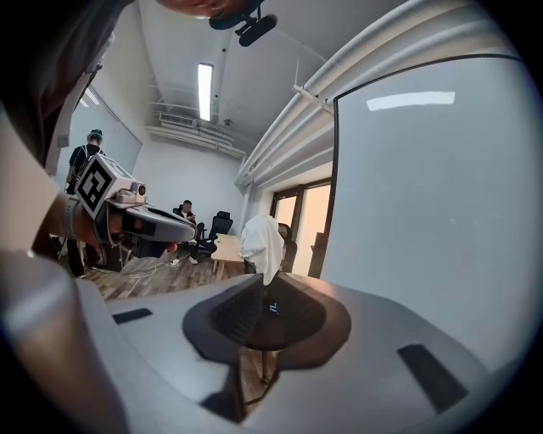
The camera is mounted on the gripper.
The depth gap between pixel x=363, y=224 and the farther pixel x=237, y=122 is 2.28 meters.
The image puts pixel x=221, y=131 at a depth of 2.78 meters.
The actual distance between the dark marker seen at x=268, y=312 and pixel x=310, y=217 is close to 1.20 meters.
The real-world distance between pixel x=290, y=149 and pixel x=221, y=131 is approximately 2.42 meters.
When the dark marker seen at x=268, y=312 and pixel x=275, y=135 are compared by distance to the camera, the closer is the dark marker seen at x=268, y=312.
